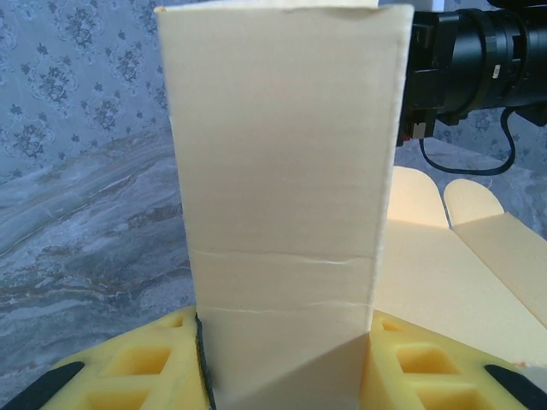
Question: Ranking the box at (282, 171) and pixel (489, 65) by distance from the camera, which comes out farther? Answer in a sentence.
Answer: Seen from the camera, of the box at (282, 171) and pixel (489, 65) the further one is pixel (489, 65).

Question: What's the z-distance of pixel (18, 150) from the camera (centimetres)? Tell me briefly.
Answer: Pixel (18, 150) sits 46.0cm from the camera.

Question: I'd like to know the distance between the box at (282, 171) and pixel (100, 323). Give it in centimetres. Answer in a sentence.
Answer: The estimated distance from pixel (100, 323) to the box at (282, 171) is 30.7cm.

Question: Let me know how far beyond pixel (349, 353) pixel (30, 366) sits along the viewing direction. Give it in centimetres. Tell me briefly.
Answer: Measured from the camera, pixel (30, 366) sits behind pixel (349, 353) by 19.1cm.

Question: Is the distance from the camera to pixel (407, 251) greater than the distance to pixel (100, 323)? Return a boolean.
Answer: False

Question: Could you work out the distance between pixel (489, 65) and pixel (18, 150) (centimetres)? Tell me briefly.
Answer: Straight-line distance, pixel (489, 65) to pixel (18, 150): 55.2cm.

